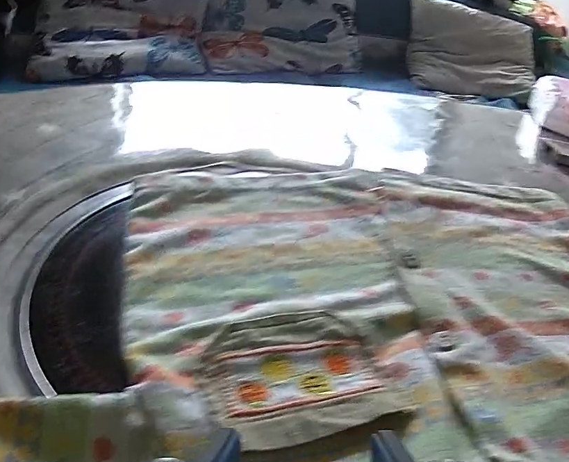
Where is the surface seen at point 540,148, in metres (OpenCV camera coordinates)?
(0.289, -0.104, 0.539)

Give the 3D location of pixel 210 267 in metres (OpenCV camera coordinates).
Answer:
(-0.040, 0.019, 0.279)

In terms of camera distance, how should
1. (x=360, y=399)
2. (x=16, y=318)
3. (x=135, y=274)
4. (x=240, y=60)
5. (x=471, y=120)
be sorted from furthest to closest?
(x=240, y=60) → (x=471, y=120) → (x=135, y=274) → (x=16, y=318) → (x=360, y=399)

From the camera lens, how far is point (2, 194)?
32.0 cm

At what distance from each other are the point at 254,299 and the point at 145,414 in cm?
9.4

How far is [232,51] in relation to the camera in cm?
170.7

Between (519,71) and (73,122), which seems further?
(519,71)

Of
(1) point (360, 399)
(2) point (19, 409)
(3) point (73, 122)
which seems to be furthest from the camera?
(3) point (73, 122)

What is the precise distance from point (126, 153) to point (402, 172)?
21.6 cm

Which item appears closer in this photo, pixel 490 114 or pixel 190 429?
pixel 190 429

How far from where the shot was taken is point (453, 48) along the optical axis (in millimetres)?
1943

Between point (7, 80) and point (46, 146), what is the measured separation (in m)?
1.357

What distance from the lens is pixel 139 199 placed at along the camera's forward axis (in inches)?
12.75

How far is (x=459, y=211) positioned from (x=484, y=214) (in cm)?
2.2

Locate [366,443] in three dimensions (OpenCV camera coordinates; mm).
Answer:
(32, 83, 190)

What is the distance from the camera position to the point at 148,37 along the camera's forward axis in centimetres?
163.1

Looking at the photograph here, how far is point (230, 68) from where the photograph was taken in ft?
5.526

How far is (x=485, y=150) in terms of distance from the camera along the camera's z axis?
49.1 cm

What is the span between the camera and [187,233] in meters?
0.303

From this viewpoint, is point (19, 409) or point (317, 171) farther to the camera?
point (317, 171)

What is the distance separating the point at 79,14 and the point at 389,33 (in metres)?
1.178

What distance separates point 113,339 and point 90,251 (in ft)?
0.235

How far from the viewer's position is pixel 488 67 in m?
1.938
